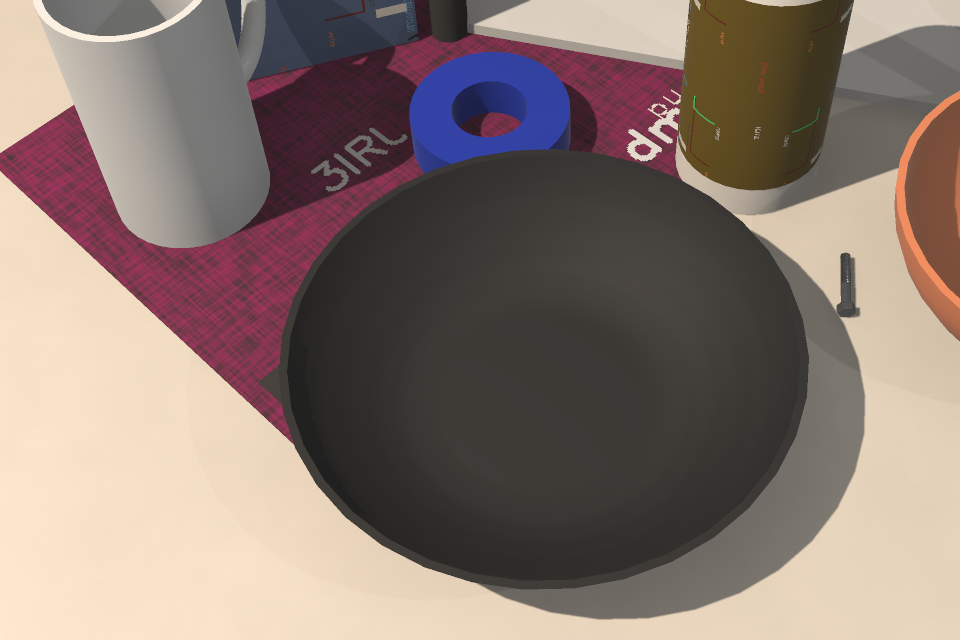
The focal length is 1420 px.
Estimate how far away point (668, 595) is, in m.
0.48
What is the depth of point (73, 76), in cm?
51.0
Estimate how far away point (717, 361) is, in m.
0.52
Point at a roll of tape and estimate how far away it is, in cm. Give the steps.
Pixel: (487, 93)
Opposite edges: (410, 120), (567, 93)
Size in pixels = sqrt((567 - 410)^2 + (120 - 93)^2) = 159 px
Real size: about 6.7 cm
Depth = focal length * real size / size in pixels = 1420 * 6.7 / 159 = 59.8 cm
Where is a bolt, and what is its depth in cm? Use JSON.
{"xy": [845, 279], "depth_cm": 54.9}
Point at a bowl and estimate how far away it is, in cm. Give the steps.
Pixel: (543, 369)
Opposite edges: (279, 374), (808, 363)
Size in pixels = sqrt((808 - 279)^2 + (374 - 363)^2) = 529 px
Real size: about 18.3 cm
Depth = focal length * real size / size in pixels = 1420 * 18.3 / 529 = 49.1 cm
